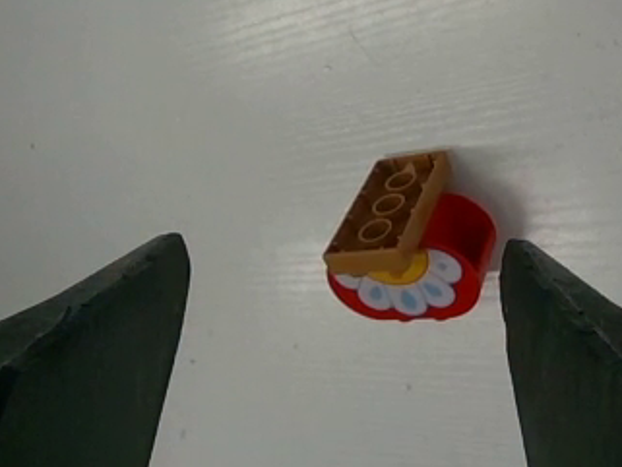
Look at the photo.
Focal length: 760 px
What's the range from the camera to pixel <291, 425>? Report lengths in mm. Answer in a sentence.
That's 393 millimeters.
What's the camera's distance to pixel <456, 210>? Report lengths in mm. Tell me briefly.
Estimated at 294 millimeters.
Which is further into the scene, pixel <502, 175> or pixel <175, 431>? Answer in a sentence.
Pixel <175, 431> is the more distant one.
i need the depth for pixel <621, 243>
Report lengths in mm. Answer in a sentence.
I'd say 284 millimeters.
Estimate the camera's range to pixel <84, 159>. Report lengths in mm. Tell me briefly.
Depth: 414 millimeters.
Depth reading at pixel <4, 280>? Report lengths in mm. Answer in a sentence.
I'd say 475 millimeters.
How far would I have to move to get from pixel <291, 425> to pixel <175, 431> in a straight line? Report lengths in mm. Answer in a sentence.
It comes to 79 millimeters.
